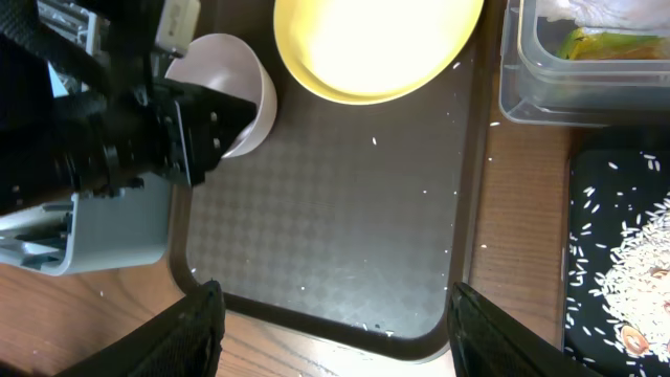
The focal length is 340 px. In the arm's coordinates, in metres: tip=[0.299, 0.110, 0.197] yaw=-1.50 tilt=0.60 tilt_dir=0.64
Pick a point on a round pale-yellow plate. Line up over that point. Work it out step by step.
Round pale-yellow plate: at (366, 48)
Going straight down, the gripper lands at: (418, 245)
Offset right in the picture ≈ -0.043 m
Offset up in the picture ≈ 0.174 m
Picture right, in the arm's axes = (cos(yaw), sin(yaw)) = (cos(-1.50), sin(-1.50)) = (0.071, -0.997)
Picture up, in the arm's axes = (-sin(yaw), cos(yaw)) = (0.997, 0.071)
Move = offset right × picture right + offset up × picture up = -0.043 × (0.071, -0.997) + 0.174 × (0.997, 0.071) = (0.170, 0.055) m
New position = tip + move = (0.299, 0.110) + (0.170, 0.055) = (0.469, 0.165) m
Length of the move = √(0.170² + 0.055²) = 0.179 m
Lined up before the move (within 0.02 m)? 0.179 ≥ 0.02, so no
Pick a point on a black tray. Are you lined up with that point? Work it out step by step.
Black tray: at (329, 262)
Going straight down, the gripper lands at: (418, 245)
Offset right in the picture ≈ -0.082 m
Offset up in the picture ≈ -0.019 m
Picture right, in the arm's axes = (cos(yaw), sin(yaw)) = (cos(-1.50), sin(-1.50)) = (0.071, -0.997)
Picture up, in the arm's axes = (-sin(yaw), cos(yaw)) = (0.997, 0.071)
Move = offset right × picture right + offset up × picture up = -0.082 × (0.071, -0.997) + (-0.019) × (0.997, 0.071) = (-0.025, 0.080) m
New position = tip + move = (0.299, 0.110) + (-0.025, 0.080) = (0.274, 0.190) m
Length of the move = √((-0.025)² + 0.080²) = 0.084 m
Lined up (within 0.02 m)? 0.084 ≥ 0.02, so no
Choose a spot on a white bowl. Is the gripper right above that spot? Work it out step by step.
White bowl: at (220, 66)
Going straight down, the gripper lands at: (418, 245)
Offset right in the picture ≈ -0.200 m
Offset up in the picture ≈ 0.180 m
Picture right, in the arm's axes = (cos(yaw), sin(yaw)) = (cos(-1.50), sin(-1.50)) = (0.071, -0.997)
Picture up, in the arm's axes = (-sin(yaw), cos(yaw)) = (0.997, 0.071)
Move = offset right × picture right + offset up × picture up = -0.200 × (0.071, -0.997) + 0.180 × (0.997, 0.071) = (0.165, 0.212) m
New position = tip + move = (0.299, 0.110) + (0.165, 0.212) = (0.464, 0.322) m
Length of the move = √(0.165² + 0.212²) = 0.269 m
Lined up (within 0.02 m)? 0.269 ≥ 0.02, so no
